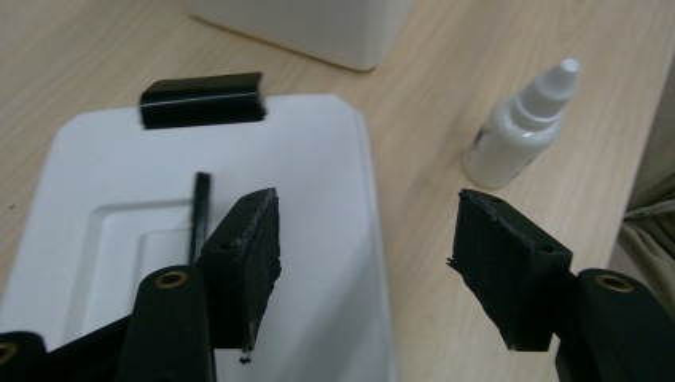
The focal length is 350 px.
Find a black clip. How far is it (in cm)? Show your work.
Pixel: (201, 99)
Endpoints: (140, 106), (260, 96)
Apparent size = sqrt((260 - 140)**2 + (106 - 96)**2) = 120 px
True size ~ 6.6 cm
Depth = focal length * true size / apparent size = 350 * 6.6 / 120 = 19.2 cm
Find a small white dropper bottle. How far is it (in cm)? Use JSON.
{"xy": [526, 126], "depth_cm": 15.1}
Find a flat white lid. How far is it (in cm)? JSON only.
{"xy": [159, 215], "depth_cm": 17.4}
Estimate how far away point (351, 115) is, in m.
0.190
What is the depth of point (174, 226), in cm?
17.3
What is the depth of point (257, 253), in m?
0.081
